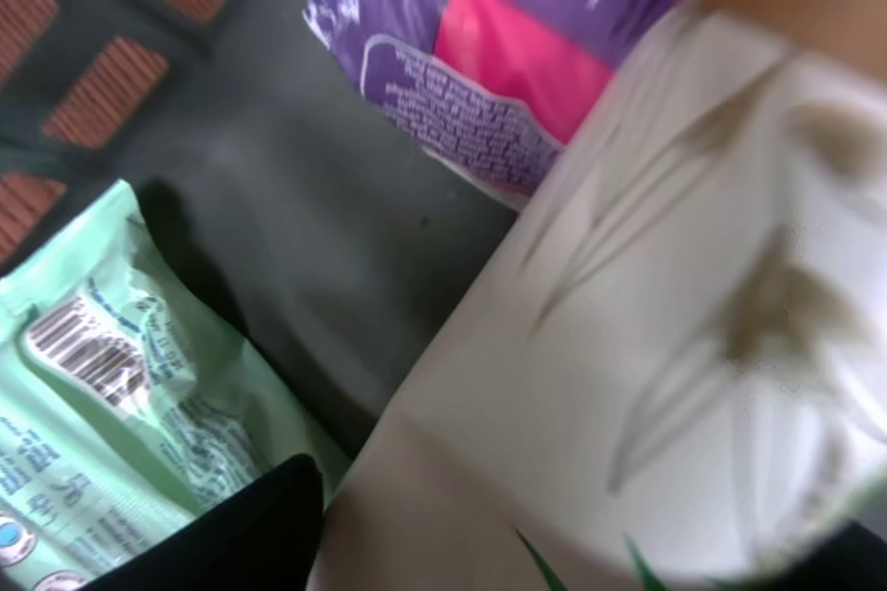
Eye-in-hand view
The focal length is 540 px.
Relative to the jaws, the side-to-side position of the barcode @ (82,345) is ninety-one millimetres to the left.
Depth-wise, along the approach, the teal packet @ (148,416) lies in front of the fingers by twenty millimetres.
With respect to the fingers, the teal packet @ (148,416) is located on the left.
